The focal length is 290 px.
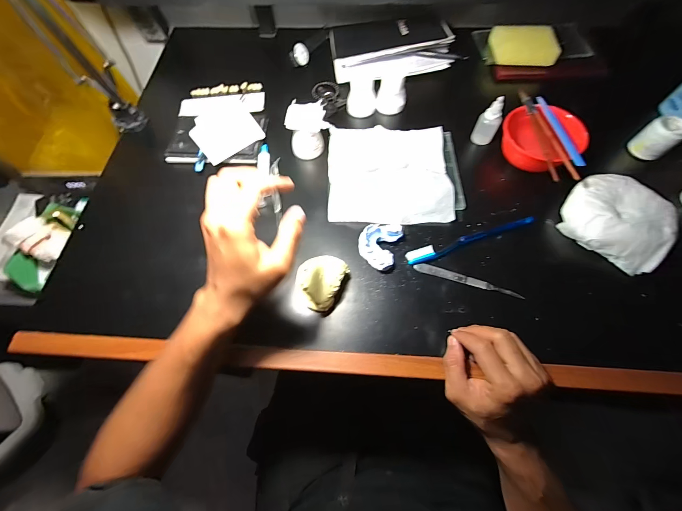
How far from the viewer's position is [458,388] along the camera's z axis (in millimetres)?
320

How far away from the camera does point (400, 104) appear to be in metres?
0.517

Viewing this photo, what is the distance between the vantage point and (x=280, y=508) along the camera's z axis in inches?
18.41

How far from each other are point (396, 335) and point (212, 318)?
212 millimetres

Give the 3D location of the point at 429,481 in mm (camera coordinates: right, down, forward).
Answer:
(140, 356, 463)

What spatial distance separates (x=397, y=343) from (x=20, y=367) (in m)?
1.025

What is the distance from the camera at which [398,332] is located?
0.365 meters

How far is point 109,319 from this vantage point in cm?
41.3

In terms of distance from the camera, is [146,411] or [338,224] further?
[338,224]

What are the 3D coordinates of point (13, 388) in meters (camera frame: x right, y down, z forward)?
(-0.814, 0.332, 0.730)

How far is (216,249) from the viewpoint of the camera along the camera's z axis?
0.272 meters

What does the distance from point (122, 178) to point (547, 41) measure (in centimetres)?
75.2

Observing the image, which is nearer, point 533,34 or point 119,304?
point 119,304

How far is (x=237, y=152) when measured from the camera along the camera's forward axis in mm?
469

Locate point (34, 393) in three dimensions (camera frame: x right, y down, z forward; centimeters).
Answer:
(-77.7, 35.0, 74.5)

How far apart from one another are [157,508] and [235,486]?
960mm

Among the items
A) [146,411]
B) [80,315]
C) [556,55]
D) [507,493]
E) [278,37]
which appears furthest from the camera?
[278,37]

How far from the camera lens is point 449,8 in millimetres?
563

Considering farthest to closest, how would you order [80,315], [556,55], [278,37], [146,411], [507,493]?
[278,37] → [556,55] → [80,315] → [507,493] → [146,411]

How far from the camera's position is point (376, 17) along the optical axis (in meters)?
0.627

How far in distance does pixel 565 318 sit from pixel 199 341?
763mm

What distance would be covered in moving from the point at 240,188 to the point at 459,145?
52.1 cm
